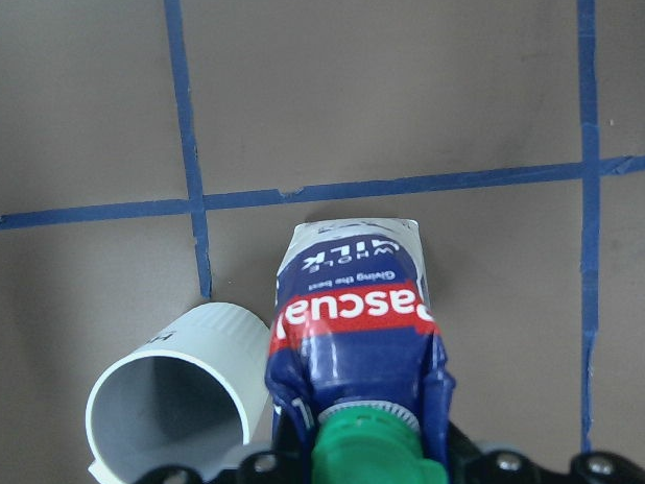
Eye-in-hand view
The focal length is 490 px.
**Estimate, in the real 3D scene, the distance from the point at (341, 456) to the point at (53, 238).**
I'd say 28.1 cm.

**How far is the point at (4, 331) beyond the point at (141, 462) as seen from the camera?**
My estimate is 7.7 cm.

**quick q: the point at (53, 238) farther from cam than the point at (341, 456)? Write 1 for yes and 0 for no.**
1

